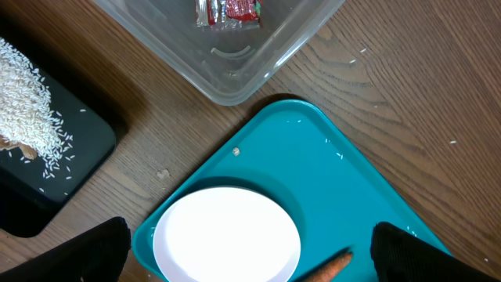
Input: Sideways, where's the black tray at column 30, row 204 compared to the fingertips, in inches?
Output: Left 10.7 inches
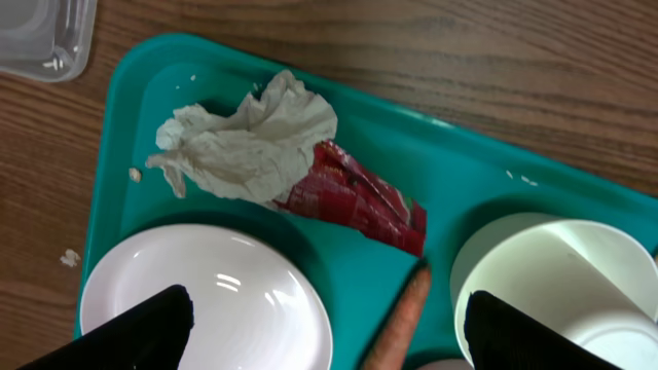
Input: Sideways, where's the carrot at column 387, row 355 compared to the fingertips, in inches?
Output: Right 1.7 inches
